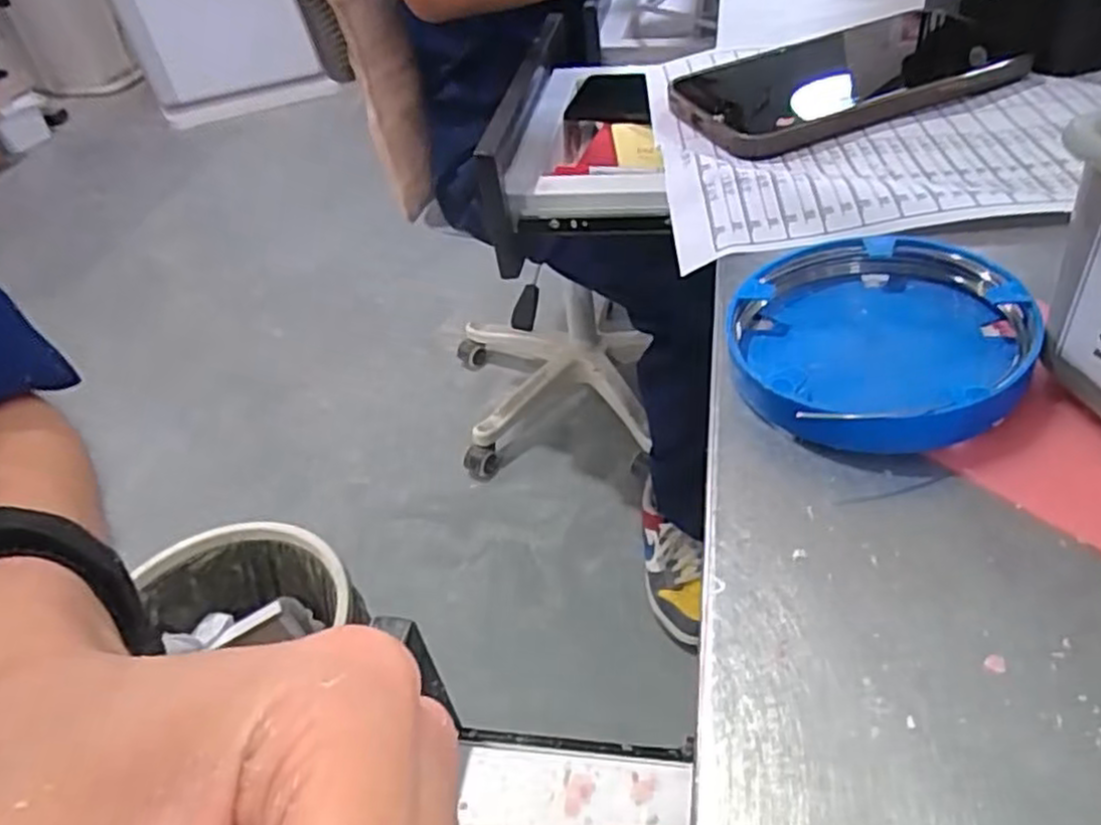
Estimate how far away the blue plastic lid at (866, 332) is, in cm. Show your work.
Endpoints: (726, 340), (1045, 340)
Physical size ≈ 8.8 cm
Apparent size = 1045 - 726 = 319 px
Focal length ≈ 750 px
Distance = focal length × physical size / apparent size = 750 × 8.8 / 319 = 20.7 cm
